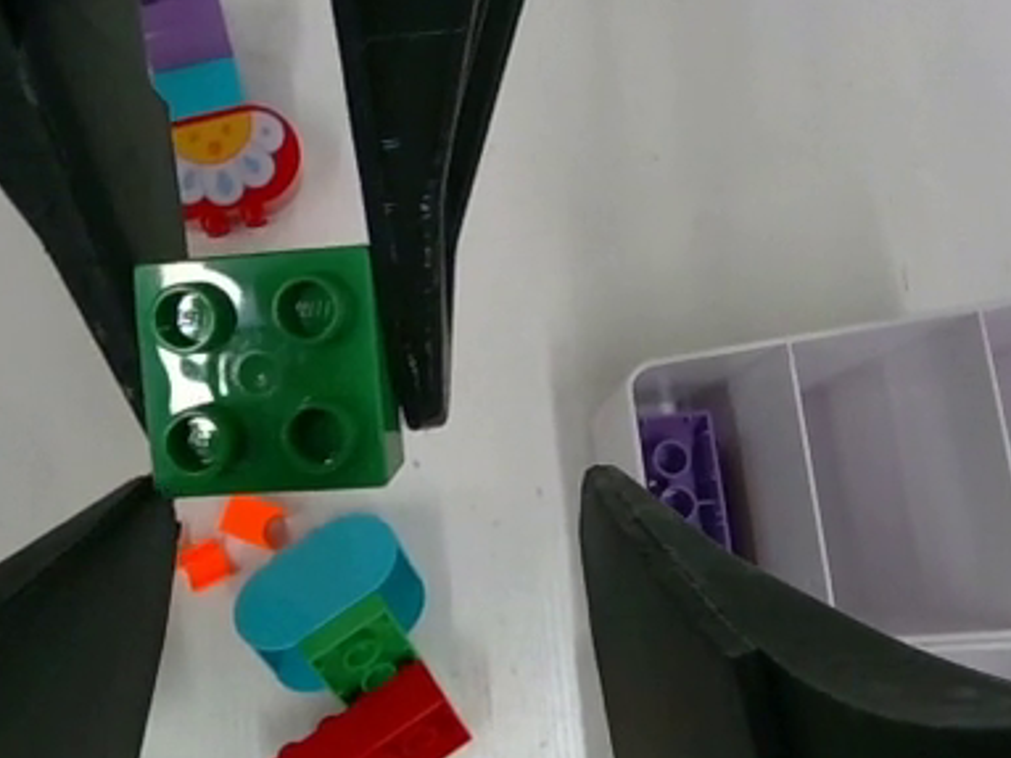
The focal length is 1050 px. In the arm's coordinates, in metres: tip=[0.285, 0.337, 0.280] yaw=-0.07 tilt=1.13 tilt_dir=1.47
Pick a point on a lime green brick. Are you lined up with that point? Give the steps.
Lime green brick: at (360, 651)
Spot straight below the gripper: (378, 496)
Error right in the picture ≈ 0.001 m
Error up in the picture ≈ -0.024 m
Picture right, in the arm's axes = (cos(yaw), sin(yaw)) = (cos(-0.07), sin(-0.07)) = (0.998, -0.070)
Picture up, in the arm's axes = (-sin(yaw), cos(yaw)) = (0.070, 0.998)
Move = error right × picture right + error up × picture up = 0.001 × (0.998, -0.070) + (-0.024) × (0.070, 0.998) = (-0.001, -0.024) m
New position = tip + move = (0.285, 0.337) + (-0.001, -0.024) = (0.284, 0.313) m
Distance to move = √((-0.001)² + (-0.024)²) = 0.024 m
Lined up (within 0.02 m)? 0.024 ≥ 0.02, so no
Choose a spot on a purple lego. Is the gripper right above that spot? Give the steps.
Purple lego: at (682, 458)
Spot straight below the gripper: (378, 496)
Error right in the picture ≈ 0.113 m
Error up in the picture ≈ 0.040 m
Picture right, in the arm's axes = (cos(yaw), sin(yaw)) = (cos(-0.07), sin(-0.07)) = (0.998, -0.070)
Picture up, in the arm's axes = (-sin(yaw), cos(yaw)) = (0.070, 0.998)
Move = error right × picture right + error up × picture up = 0.113 × (0.998, -0.070) + 0.040 × (0.070, 0.998) = (0.116, 0.032) m
New position = tip + move = (0.285, 0.337) + (0.116, 0.032) = (0.401, 0.369) m
Distance to move = √(0.116² + 0.032²) = 0.120 m
Lined up (within 0.02 m)? 0.120 ≥ 0.02, so no
